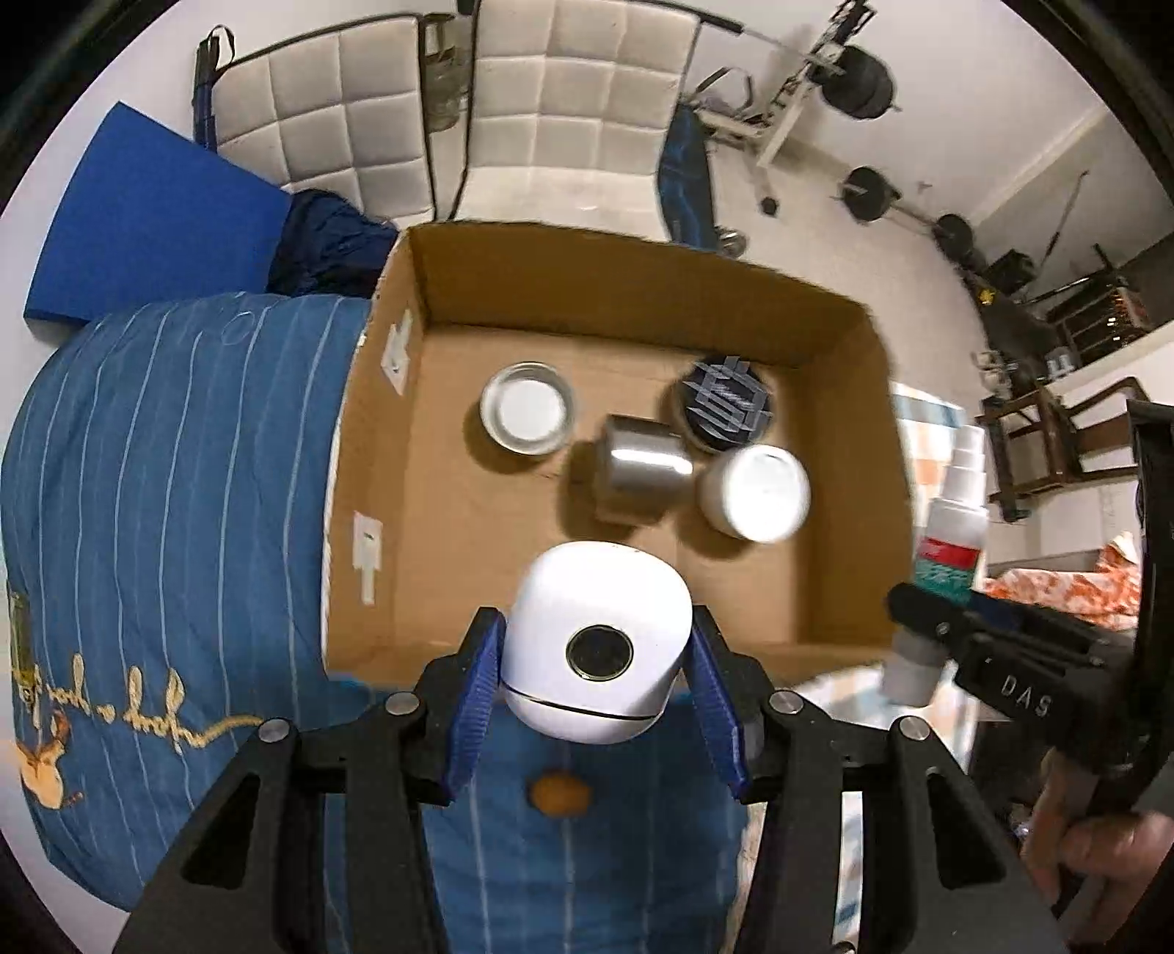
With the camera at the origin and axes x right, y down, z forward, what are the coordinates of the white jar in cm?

[10.7, -0.5, 28.3]

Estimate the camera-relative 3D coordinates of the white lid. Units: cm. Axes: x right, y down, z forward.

[-4.1, -5.9, 28.5]

